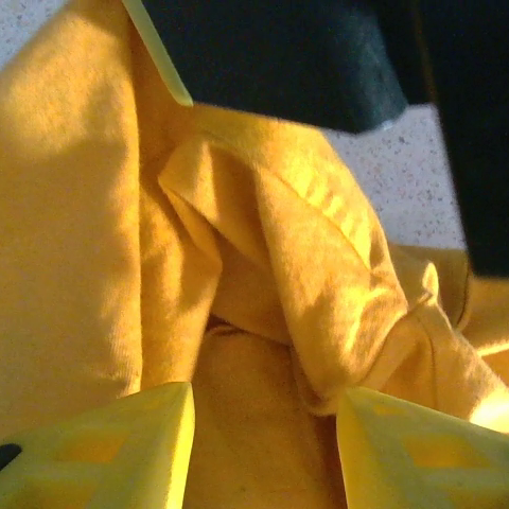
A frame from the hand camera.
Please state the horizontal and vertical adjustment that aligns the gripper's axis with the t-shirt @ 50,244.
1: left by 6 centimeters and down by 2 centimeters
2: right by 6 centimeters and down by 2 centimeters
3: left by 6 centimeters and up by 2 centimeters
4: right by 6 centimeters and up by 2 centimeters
3: left by 6 centimeters and up by 2 centimeters
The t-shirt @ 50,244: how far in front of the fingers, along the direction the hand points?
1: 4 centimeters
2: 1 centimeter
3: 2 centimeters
1: 4 centimeters
